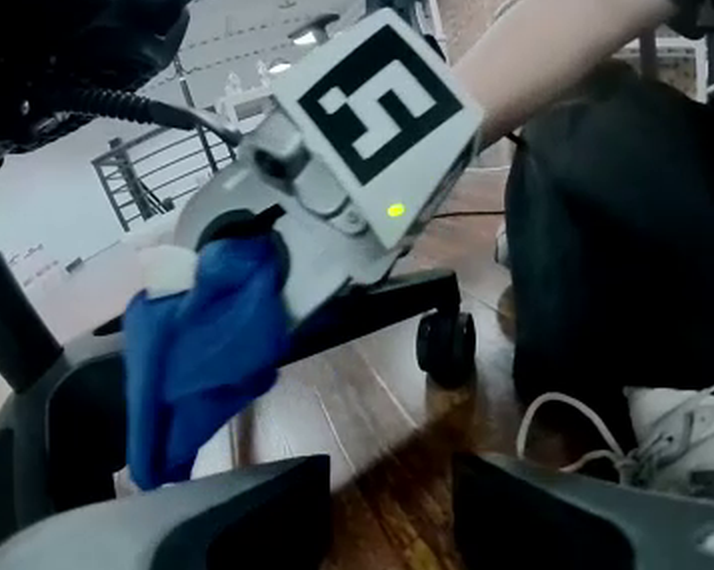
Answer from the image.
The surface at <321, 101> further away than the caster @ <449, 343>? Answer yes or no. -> No
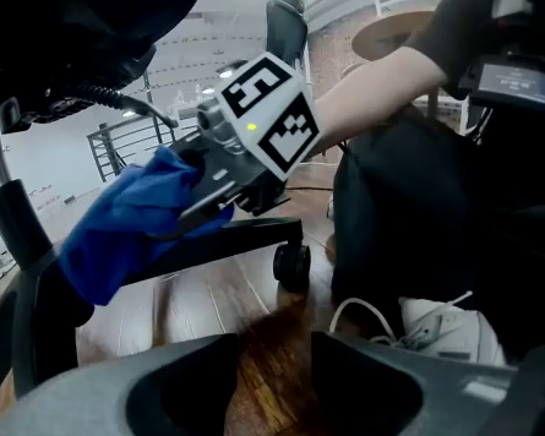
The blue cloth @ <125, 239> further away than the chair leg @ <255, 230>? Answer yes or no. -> No
